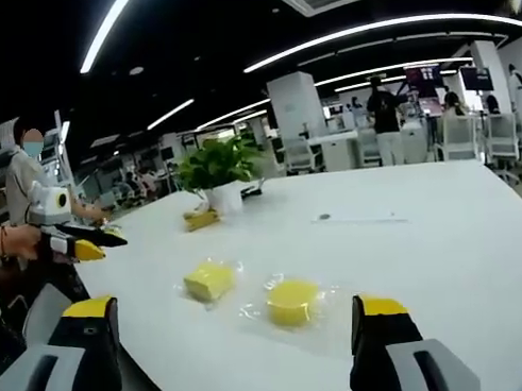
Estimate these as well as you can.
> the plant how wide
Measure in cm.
18.6 centimeters
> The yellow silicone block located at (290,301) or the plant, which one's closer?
The yellow silicone block
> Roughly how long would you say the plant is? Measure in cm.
35.5 centimeters
